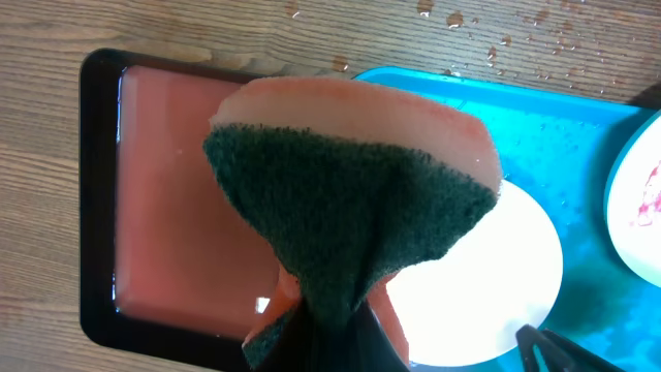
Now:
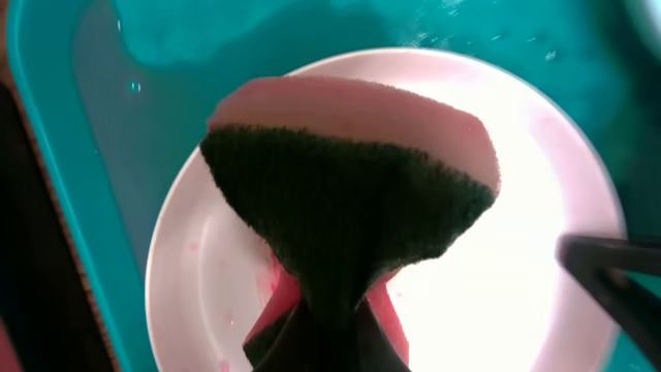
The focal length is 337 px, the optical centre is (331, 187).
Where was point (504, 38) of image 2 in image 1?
[545, 187]
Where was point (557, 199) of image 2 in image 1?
[533, 267]
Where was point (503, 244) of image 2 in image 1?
[499, 277]
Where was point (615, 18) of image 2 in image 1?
[598, 200]
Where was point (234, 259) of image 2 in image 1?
hidden
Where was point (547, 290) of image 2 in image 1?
[509, 306]
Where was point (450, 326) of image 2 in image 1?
[456, 303]
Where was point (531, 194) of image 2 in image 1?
[523, 260]
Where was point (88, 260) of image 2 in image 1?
hidden
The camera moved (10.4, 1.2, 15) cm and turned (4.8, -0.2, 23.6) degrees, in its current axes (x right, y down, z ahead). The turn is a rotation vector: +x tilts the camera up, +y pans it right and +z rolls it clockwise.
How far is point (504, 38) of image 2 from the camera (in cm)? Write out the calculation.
Match in image 1: (545, 187)
Lens distortion: small
Corrected for the turn = (545, 187) rotated by (-4.8, 0.2, -23.6) degrees = (533, 129)
Disparity in y = 129 - 38 = 91 px
Pixels from centre = 129 - 187 = -58 px
Depth = (focal length * move down - pixels from centre * move ahead) / disparity = (337 * 1.2 - (-58) * 15) / 91 = (404.4 - (-870)) / 91 = 1274.4 / 91 = 14.0 cm
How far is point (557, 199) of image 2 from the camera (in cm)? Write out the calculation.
Match in image 1: (533, 267)
Lens distortion: small
Corrected for the turn = (533, 267) rotated by (-4.8, 0.2, -23.6) degrees = (558, 207)
Disparity in y = 207 - 199 = 8 px, too small to triangulate
Estimated depth ≈ 15.2 cm
